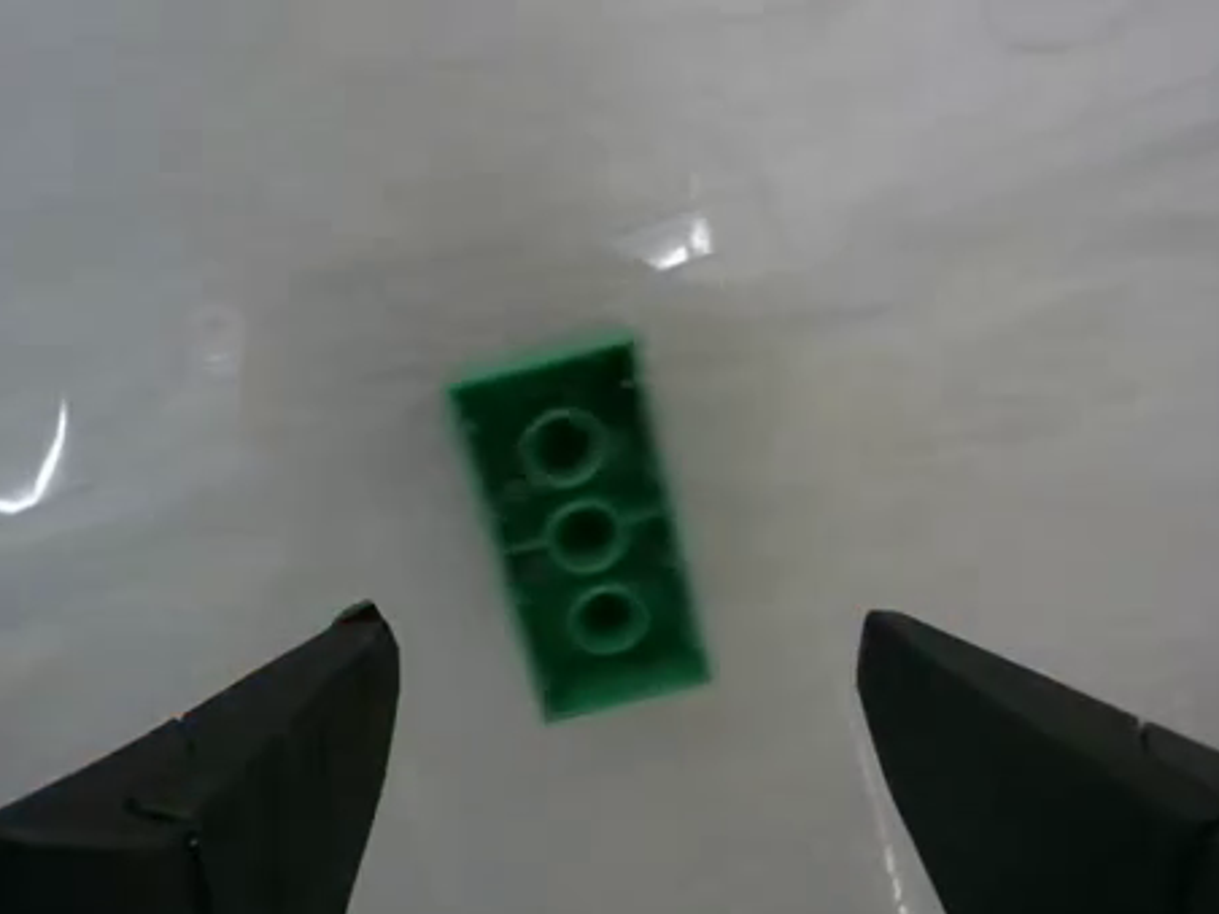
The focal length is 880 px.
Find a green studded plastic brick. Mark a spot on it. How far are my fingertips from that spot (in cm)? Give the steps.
Where the fingertips would meet: at (636, 646), depth ≈ 11.0 cm
Green studded plastic brick: at (551, 408), depth ≈ 14.0 cm
Forward = object depth − fingertip depth = 14.0 − 11.0 = 3.0 cm
Right of the fingertips ≈ -1.1 cm
Down from the fingertips ≈ -3.3 cm
Total distance = √(forward² + right² + down²) = √(3.0² + (-1.1)² + (-3.3)²) = 4.6 cm
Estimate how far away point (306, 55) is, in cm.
14.1
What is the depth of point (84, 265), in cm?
14.9
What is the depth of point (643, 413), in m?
0.140
